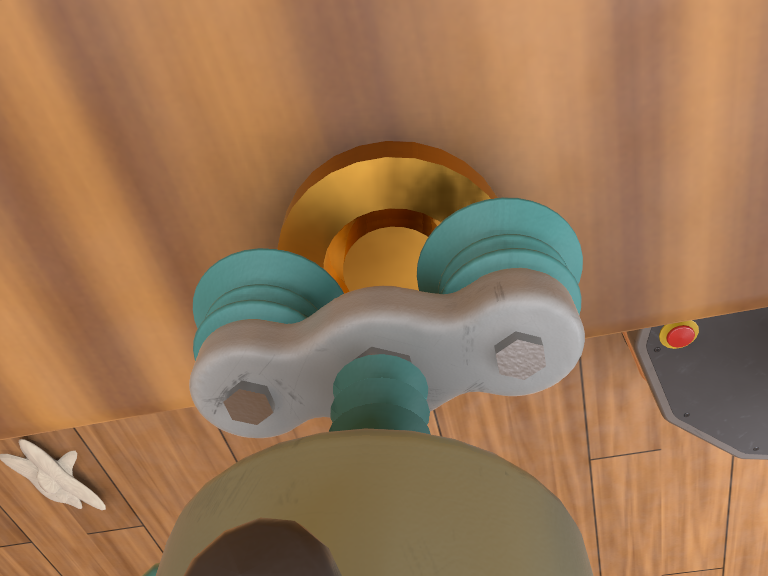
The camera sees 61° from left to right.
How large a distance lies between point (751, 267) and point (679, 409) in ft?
2.591

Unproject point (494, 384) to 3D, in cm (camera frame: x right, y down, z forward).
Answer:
(1.9, 1.7, 11.4)

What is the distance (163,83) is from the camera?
15.0 cm

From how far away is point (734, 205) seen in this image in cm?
16.6

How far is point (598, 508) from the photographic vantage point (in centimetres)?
140.2

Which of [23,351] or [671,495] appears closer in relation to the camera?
[23,351]

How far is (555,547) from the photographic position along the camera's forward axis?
0.064 metres

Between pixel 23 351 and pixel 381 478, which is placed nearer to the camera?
pixel 381 478

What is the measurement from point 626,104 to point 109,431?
52.20 inches

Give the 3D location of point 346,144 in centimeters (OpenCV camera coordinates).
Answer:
(-0.9, -3.5, 15.8)

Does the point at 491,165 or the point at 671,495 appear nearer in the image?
the point at 491,165

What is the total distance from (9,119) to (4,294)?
54mm

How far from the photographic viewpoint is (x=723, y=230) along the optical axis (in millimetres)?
170

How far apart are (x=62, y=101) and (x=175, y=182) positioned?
31 millimetres

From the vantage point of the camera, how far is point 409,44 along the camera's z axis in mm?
145

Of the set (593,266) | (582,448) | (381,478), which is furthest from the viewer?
(582,448)

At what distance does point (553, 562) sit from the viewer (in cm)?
6.2

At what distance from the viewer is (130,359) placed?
0.197m

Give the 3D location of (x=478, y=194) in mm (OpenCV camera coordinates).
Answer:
(22, -22, 154)

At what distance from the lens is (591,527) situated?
143.9 centimetres

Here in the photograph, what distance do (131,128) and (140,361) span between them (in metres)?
0.075

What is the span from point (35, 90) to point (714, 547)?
1684mm

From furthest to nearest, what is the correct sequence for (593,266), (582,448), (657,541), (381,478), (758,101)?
(657,541)
(582,448)
(593,266)
(758,101)
(381,478)
